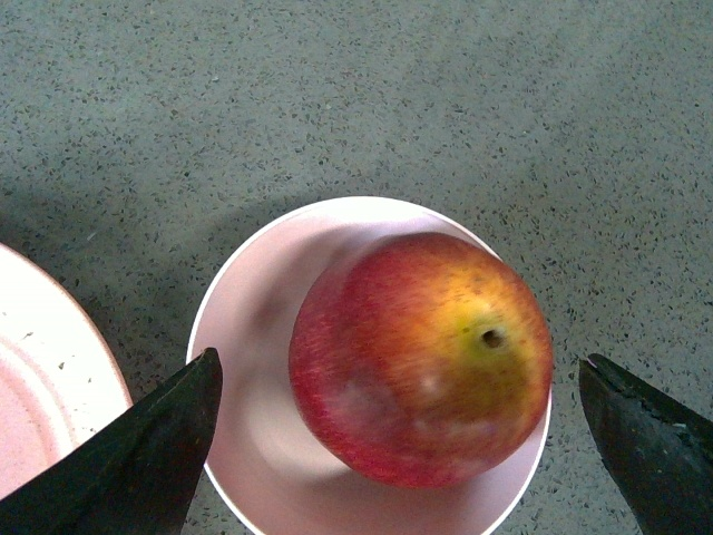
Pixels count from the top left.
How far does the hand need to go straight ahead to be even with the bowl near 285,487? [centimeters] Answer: 1.8
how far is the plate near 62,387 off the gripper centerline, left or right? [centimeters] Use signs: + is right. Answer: -11.2
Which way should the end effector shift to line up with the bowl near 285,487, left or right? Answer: left
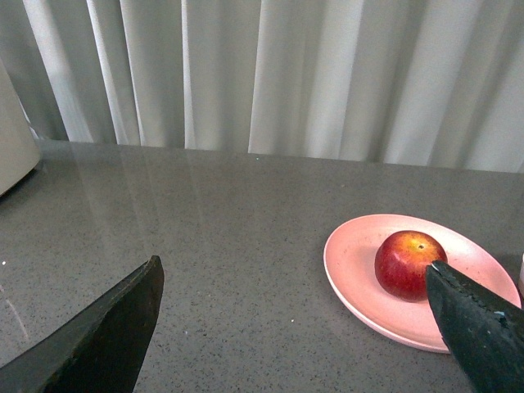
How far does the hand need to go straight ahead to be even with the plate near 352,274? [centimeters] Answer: 24.1
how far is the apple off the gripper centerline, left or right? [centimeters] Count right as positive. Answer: 15.1
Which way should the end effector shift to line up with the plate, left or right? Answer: right
